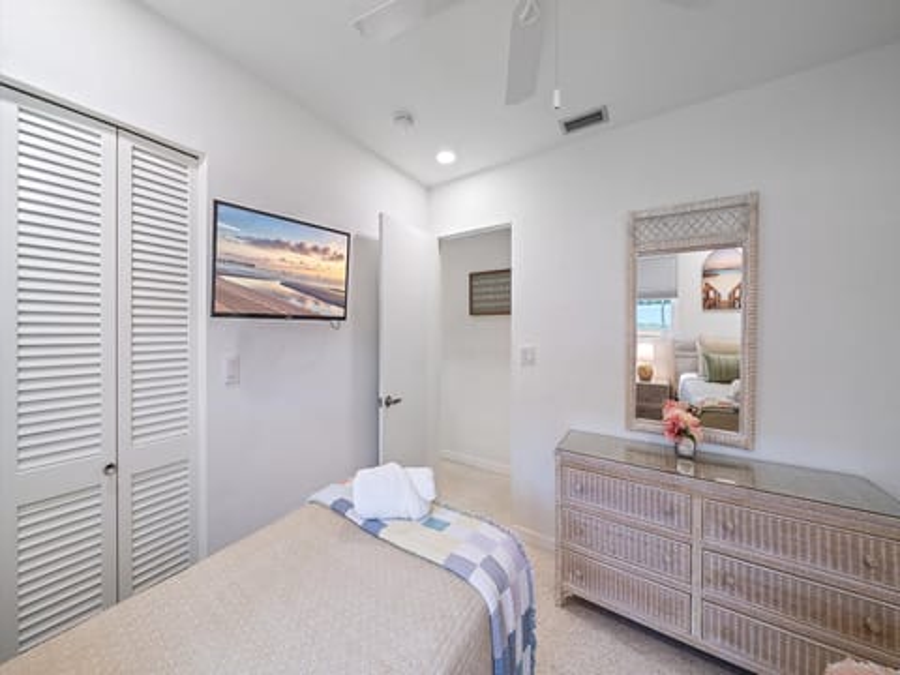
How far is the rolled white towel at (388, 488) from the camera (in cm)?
128.9
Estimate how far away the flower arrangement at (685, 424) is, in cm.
168.3
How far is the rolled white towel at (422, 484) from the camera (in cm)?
135.1
